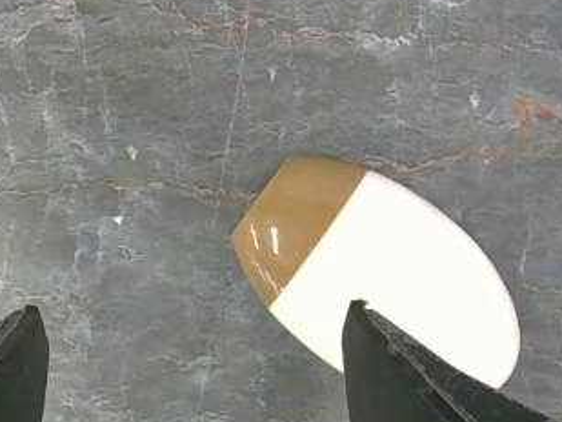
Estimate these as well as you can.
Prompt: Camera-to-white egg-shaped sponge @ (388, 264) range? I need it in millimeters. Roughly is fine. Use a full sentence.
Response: The camera sees the white egg-shaped sponge @ (388, 264) at a depth of 253 mm.

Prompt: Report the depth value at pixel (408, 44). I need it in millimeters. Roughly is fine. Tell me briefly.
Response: The camera's distance to pixel (408, 44) comes out to 291 mm.

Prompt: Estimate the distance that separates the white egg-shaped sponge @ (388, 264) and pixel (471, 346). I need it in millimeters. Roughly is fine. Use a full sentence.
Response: Measured point to point, the white egg-shaped sponge @ (388, 264) and pixel (471, 346) are 38 mm apart.

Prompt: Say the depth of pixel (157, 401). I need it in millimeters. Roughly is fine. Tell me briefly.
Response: The distance between the lens and pixel (157, 401) is 263 mm.

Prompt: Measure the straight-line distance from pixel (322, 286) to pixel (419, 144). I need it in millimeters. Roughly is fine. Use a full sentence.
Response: The actual distance between pixel (322, 286) and pixel (419, 144) is close to 69 mm.

